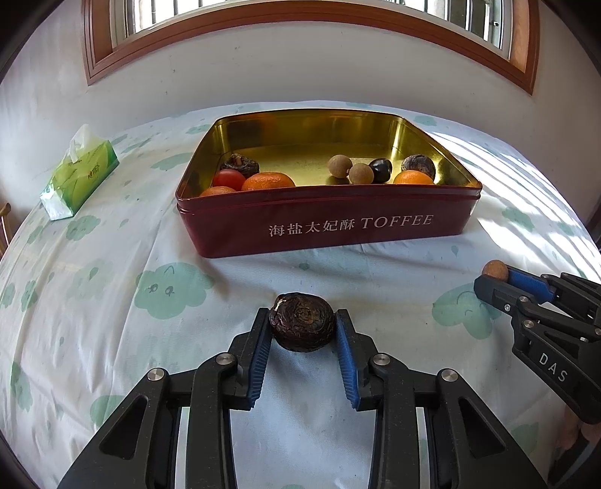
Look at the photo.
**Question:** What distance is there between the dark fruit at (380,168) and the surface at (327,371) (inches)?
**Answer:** 7.3

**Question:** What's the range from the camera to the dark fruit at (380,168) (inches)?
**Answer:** 8.3

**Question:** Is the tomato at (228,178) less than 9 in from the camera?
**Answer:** Yes

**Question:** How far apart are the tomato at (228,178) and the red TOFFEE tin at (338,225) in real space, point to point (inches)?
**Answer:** 3.9

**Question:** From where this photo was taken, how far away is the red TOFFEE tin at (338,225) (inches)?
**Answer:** 6.0

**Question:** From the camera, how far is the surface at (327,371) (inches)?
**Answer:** 4.2

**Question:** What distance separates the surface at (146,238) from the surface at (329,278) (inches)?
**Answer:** 6.2

